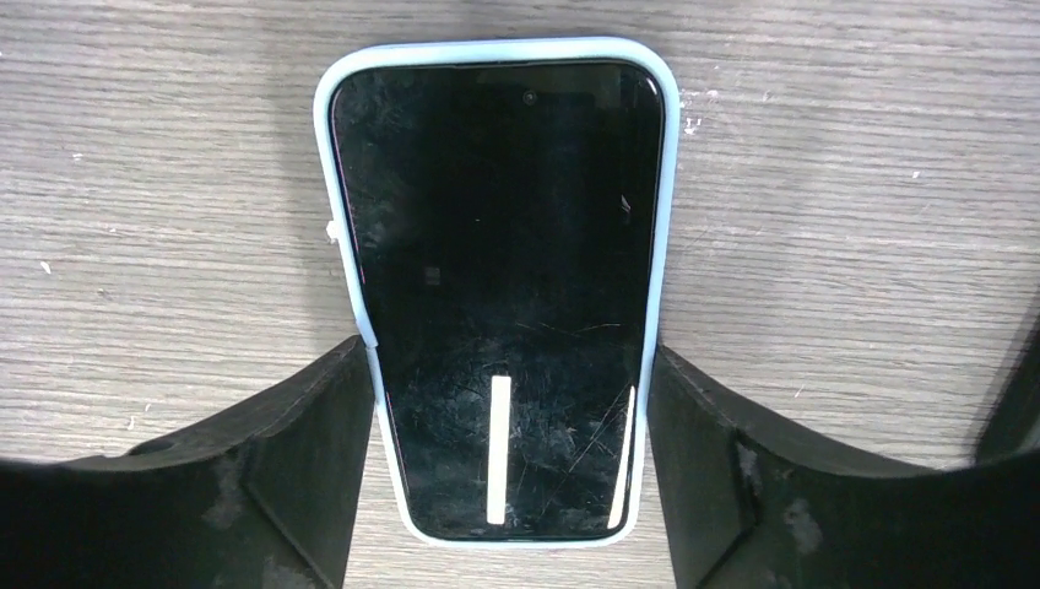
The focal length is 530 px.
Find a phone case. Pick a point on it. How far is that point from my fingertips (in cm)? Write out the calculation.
Where the fingertips would meet: at (512, 356), depth ≈ 14.9 cm
Phone case: at (586, 48), depth ≈ 10.6 cm
Forward = object depth − fingertip depth = 10.6 − 14.9 = -4.3 cm
Right of the fingertips ≈ 1.6 cm
Down from the fingertips ≈ -6.7 cm
Straight-line distance = √(forward² + right² + down²) = √((-4.3)² + 1.6² + (-6.7)²) = 8.1 cm
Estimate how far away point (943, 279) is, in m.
0.14
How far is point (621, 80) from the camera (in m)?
0.11
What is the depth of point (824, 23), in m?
0.11
